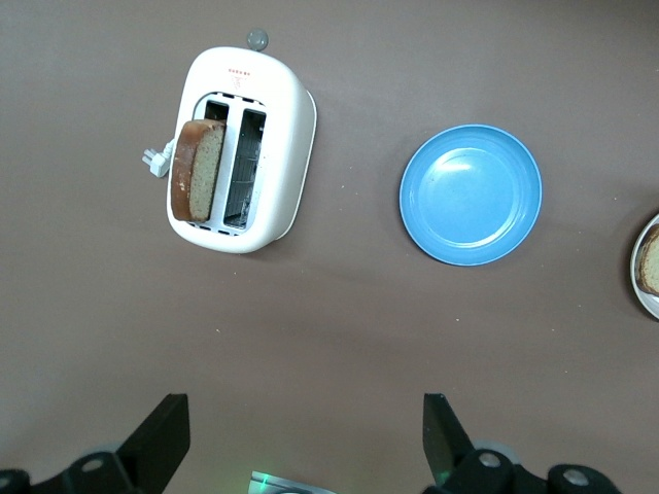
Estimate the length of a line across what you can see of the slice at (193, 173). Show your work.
Real size ≈ 10.1 cm
Edges: (186, 221), (203, 119)
Size in the image = √((203 - 186)² + (221 - 119)²) = 103 px
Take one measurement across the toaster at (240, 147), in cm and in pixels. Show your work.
Real size ≈ 21.5 cm
Edges: (219, 250), (261, 52)
Size in the image = √((261 - 219)² + (250 - 52)²) = 202 px
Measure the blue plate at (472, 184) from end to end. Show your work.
Real size ≈ 19.7 cm
Edges: (400, 195), (541, 195)
Size in the image = 541 - 400 = 141 px
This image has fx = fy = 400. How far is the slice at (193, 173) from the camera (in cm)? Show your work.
Distance from the camera = focal length × real size / size in the image = 400 × 10.1 / 103 = 39.2 cm
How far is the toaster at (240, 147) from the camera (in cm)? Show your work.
Distance from the camera = focal length × real size / size in the image = 400 × 21.5 / 202 = 42.6 cm
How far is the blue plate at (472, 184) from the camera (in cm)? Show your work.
Distance from the camera = focal length × real size / size in the image = 400 × 19.7 / 141 = 55.9 cm
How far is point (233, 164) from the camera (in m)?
0.436
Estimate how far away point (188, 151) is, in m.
0.369
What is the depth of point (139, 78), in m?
0.580
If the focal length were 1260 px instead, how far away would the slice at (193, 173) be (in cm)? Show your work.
Distance from the camera = focal length × real size / size in the image = 1260 × 10.1 / 103 = 123.6 cm
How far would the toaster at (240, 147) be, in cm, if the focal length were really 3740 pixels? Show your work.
Distance from the camera = focal length × real size / size in the image = 3740 × 21.5 / 202 = 398.1 cm
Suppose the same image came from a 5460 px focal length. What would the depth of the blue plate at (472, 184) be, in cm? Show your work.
Distance from the camera = focal length × real size / size in the image = 5460 × 19.7 / 141 = 762.9 cm
